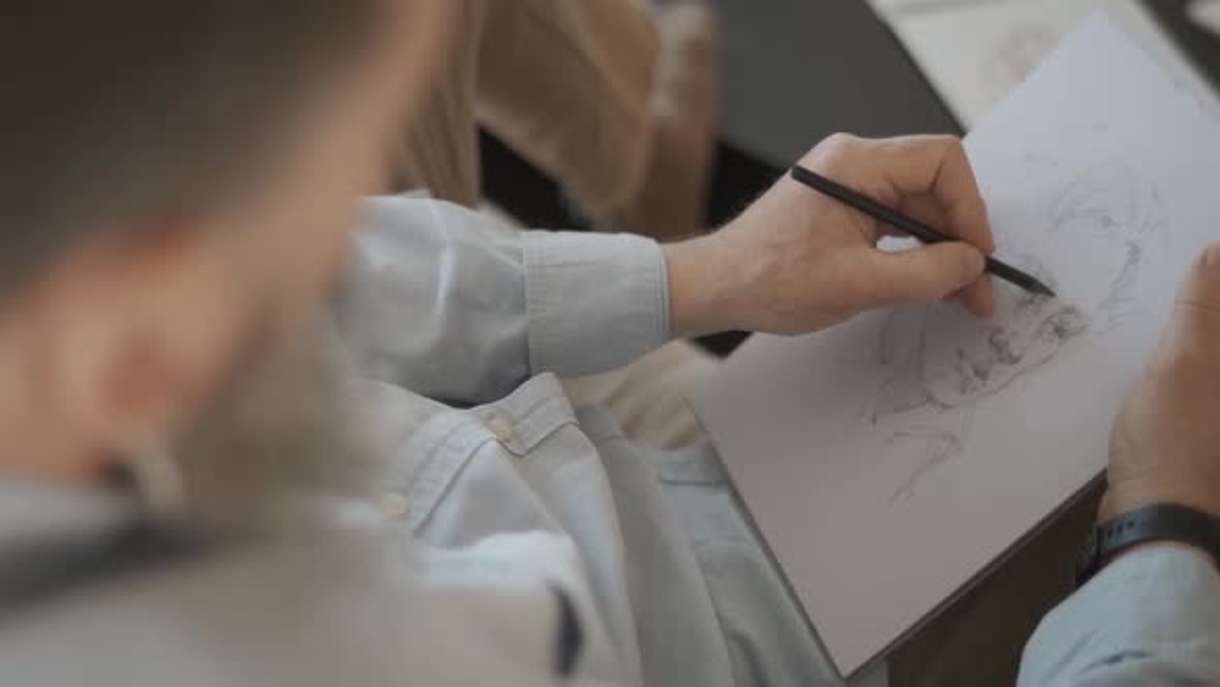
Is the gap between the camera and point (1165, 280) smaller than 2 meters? yes
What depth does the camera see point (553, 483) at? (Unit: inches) 32.0 inches
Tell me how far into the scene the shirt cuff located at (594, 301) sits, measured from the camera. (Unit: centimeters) 86.0 centimeters
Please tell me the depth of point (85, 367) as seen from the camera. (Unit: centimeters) 51.0 centimeters
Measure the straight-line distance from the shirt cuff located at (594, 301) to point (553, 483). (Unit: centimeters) 10.3 centimeters
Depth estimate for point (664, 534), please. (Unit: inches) 32.8 inches
